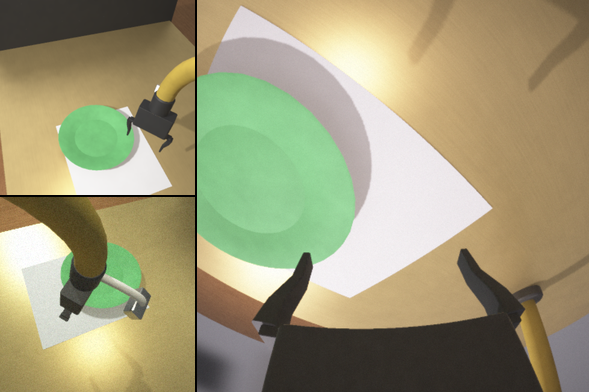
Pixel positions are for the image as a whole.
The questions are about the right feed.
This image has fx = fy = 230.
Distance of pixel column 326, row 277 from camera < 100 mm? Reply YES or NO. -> NO.
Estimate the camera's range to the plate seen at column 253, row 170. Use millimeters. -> Estimated at 190 mm.
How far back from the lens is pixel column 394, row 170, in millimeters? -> Roughly 203 mm from the viewpoint.
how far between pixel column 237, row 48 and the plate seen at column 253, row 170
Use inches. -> I'd say 4.6 in.
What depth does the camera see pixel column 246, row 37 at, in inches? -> Depth: 4.7 in.
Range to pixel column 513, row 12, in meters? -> It's 0.118 m away.
